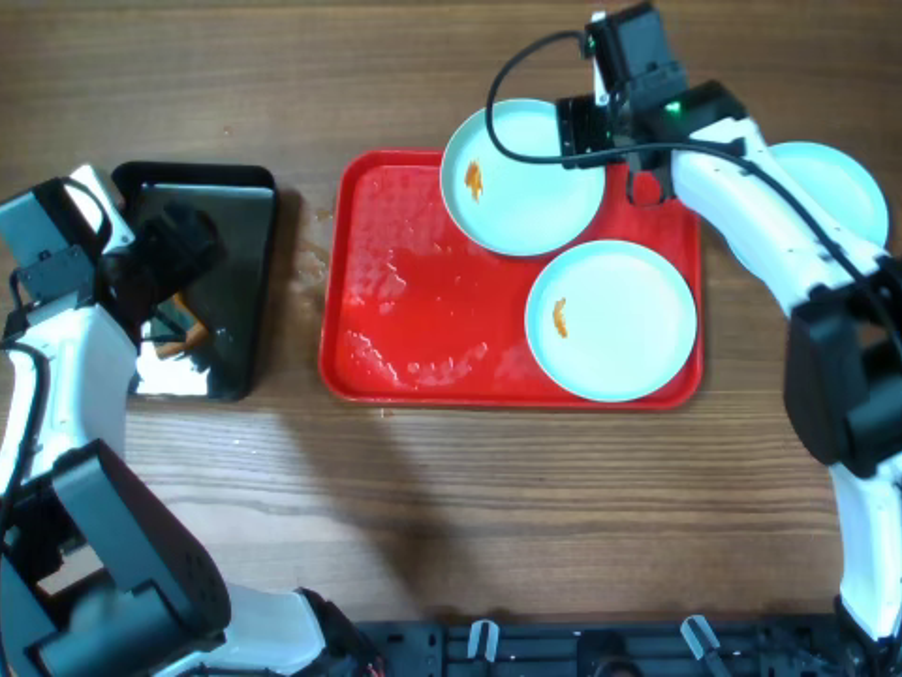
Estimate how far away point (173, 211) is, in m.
0.776
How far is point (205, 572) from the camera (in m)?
0.479
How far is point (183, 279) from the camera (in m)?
0.771
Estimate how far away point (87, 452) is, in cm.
43.3
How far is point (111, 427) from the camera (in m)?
0.515
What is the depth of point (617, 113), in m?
0.760
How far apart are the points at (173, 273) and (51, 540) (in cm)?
35.9
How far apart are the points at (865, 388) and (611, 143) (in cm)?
36.1
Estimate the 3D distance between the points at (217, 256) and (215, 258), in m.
0.003
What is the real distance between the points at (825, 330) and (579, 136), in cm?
38.6
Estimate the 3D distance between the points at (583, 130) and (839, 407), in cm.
40.2
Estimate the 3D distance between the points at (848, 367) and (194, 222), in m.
0.582
